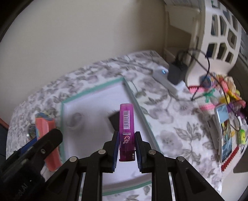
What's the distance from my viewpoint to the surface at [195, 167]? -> around 15.7 cm
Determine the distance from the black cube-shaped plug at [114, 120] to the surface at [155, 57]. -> around 36.7 cm
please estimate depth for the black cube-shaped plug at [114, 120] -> around 22.0 cm
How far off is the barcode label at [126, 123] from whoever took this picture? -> around 12.5 cm
